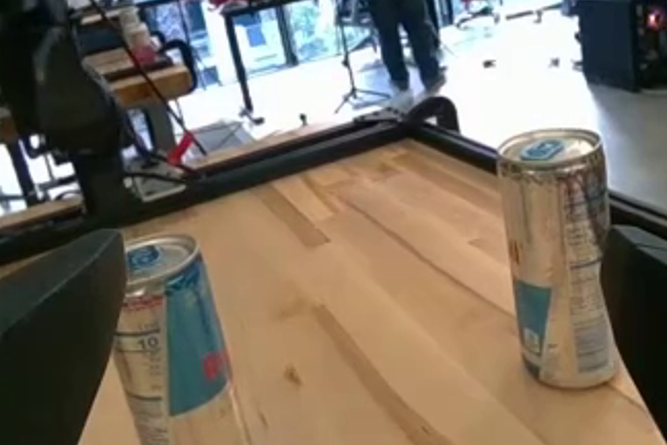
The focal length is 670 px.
[request] How far is the silver can @ (550,161) beyond where the jaws currently end, along the gripper axis in cm? A rough figure will do.
[reply] 21
[request] Give me the side offset to the silver can @ (550,161), measured from the fingertips. I need it in cm. A rough figure will do. Positive means right.
[reply] +10
